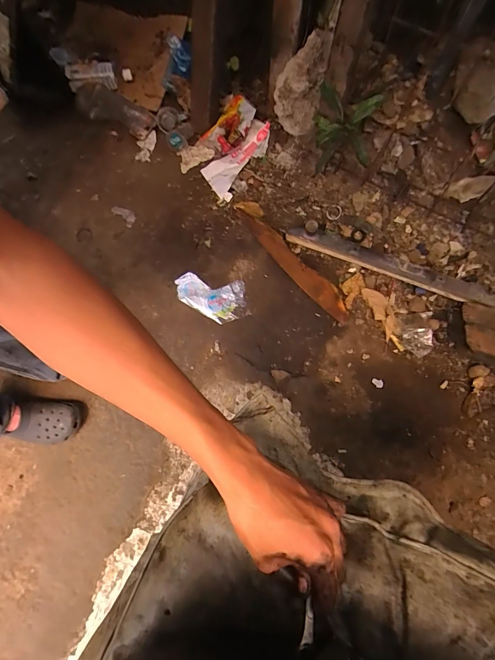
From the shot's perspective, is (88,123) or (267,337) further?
(88,123)

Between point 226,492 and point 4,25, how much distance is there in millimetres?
1285

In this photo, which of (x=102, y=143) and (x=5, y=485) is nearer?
(x=5, y=485)

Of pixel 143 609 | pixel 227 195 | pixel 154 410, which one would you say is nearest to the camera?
pixel 154 410

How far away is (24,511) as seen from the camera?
805mm

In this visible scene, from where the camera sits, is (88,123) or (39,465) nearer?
(39,465)

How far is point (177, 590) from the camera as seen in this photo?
0.951 feet

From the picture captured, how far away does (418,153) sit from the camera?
2.649ft

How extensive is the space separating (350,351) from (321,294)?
16.8 cm

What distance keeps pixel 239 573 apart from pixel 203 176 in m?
1.023

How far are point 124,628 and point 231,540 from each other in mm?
117

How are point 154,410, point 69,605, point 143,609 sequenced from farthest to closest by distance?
point 69,605 > point 143,609 > point 154,410

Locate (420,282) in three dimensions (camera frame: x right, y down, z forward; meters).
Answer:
(0.440, -0.122, 0.861)

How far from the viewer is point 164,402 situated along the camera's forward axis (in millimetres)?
264

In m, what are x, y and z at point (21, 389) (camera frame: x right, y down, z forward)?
(-0.571, 0.149, 0.855)

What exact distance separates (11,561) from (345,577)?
0.851 m

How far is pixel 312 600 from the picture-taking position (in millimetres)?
271

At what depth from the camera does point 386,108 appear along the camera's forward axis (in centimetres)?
77.1

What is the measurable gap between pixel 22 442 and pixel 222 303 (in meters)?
0.613

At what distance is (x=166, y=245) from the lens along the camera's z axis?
99.3 cm

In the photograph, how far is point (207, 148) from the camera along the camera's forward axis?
1.033 m

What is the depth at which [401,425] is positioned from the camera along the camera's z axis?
0.846m

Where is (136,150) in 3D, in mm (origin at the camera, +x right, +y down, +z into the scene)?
(-352, -571, 1076)
